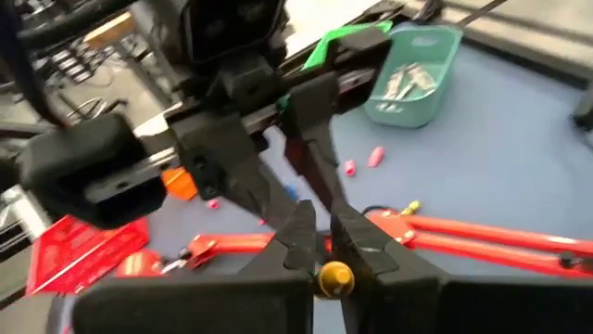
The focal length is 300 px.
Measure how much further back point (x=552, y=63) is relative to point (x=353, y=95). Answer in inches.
around 6.4 inches
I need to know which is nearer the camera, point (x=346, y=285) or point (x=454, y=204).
point (x=346, y=285)
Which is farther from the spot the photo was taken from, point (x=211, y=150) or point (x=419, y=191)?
point (x=419, y=191)
